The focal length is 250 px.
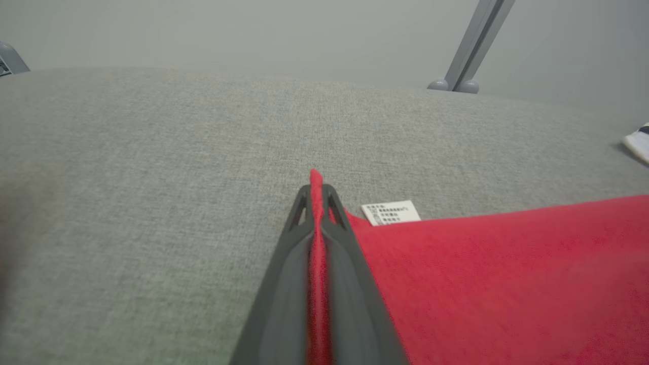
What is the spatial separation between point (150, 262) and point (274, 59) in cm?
48.3

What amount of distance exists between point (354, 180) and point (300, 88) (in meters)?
0.11

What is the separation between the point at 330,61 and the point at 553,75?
45.2 centimetres

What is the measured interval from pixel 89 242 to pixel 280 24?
0.46m

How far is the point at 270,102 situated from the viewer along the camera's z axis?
0.19m

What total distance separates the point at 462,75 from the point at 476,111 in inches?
14.51

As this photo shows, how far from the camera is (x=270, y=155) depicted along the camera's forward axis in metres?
0.15

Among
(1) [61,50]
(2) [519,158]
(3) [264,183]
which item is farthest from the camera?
(1) [61,50]

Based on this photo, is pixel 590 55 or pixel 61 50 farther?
pixel 61 50

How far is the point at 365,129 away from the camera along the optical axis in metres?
0.17

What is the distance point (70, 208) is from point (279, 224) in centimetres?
10.1

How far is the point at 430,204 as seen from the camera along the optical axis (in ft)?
0.42

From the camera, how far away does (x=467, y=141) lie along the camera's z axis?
0.17 m

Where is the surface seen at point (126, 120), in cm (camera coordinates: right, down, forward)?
(-13.3, -3.7, 16.3)

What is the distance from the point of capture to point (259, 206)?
0.12 meters

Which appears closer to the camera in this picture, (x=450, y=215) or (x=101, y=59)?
(x=450, y=215)

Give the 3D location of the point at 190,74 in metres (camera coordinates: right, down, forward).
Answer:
(-0.117, -0.088, 0.216)

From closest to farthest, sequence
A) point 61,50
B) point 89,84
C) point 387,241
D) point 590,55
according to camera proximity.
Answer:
point 387,241
point 89,84
point 590,55
point 61,50

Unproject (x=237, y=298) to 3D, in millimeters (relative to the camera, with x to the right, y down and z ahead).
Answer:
(-32, 46, 92)

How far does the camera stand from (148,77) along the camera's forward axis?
0.685 feet

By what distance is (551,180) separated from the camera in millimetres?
146

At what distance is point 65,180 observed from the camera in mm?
124
